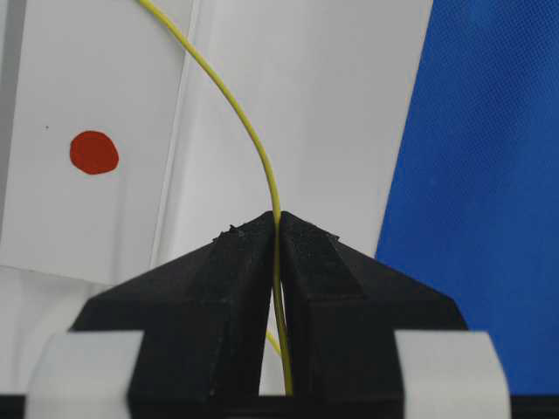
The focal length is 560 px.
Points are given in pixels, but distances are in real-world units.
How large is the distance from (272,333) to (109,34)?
5.24 inches

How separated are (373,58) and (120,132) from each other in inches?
3.88

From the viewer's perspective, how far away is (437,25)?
0.216m

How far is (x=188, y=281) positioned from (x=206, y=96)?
13.3cm

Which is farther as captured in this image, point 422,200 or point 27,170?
point 422,200

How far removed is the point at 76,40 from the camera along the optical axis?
0.185 metres

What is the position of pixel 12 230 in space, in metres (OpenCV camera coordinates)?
(-0.093, 0.009, 0.200)

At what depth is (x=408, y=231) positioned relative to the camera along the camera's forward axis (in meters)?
0.234

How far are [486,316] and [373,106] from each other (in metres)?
0.107

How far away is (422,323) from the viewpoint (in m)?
0.074

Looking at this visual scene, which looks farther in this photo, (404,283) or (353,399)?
(404,283)

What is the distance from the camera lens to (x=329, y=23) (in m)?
0.206

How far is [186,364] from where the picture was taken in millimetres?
66

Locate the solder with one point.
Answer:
(262, 166)

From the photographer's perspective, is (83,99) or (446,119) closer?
(83,99)

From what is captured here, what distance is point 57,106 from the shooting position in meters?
0.190

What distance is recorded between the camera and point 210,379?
0.211ft

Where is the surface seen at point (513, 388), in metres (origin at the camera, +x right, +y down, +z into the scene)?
(0.112, 0.084, 0.254)
